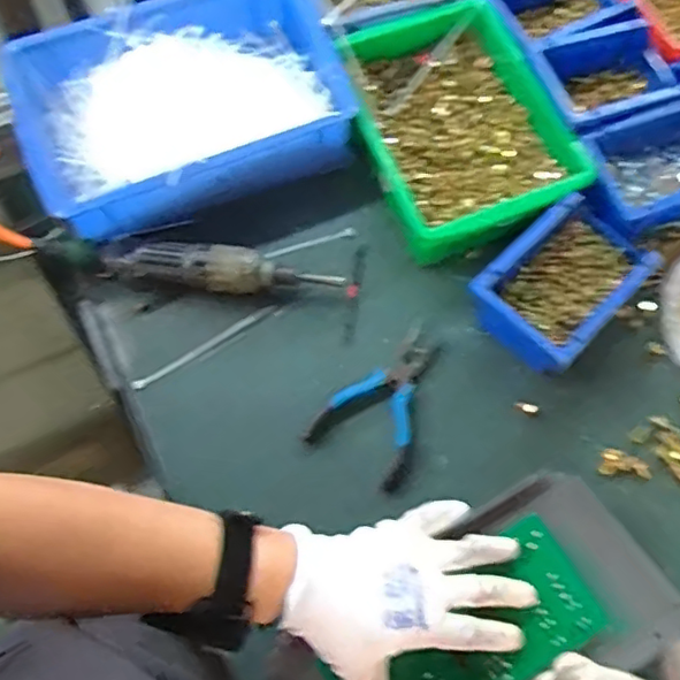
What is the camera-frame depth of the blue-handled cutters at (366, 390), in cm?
60.0
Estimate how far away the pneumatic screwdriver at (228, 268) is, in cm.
63.0
